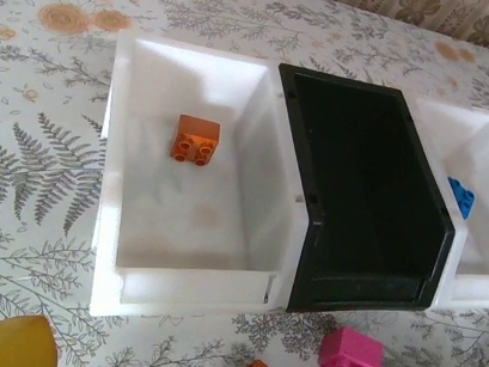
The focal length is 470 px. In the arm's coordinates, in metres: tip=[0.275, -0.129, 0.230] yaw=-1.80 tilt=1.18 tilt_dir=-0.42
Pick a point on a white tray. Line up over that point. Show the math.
White tray: pixel (147, 230)
Going straight down, the gripper lands: below the picture
Error right in the picture ≈ -0.010 m
Error up in the picture ≈ 0.139 m
Picture right, in the arm's axes = (cos(yaw), sin(yaw)) = (cos(-1.80), sin(-1.80)) = (-0.227, -0.974)
Picture up, in the arm's axes = (-sin(yaw), cos(yaw)) = (0.974, -0.227)
Move = error right * picture right + error up * picture up = -0.010 * (-0.227, -0.974) + 0.139 * (0.974, -0.227) = (0.138, -0.022) m
Target = tip + move = (0.275, -0.129) + (0.138, -0.022) = (0.413, -0.151) m
Length of the move = sqrt(0.138^2 + (-0.022)^2) = 0.140 m
Lined up to begin with (within 0.02 m)? 0.140 >= 0.02, so no
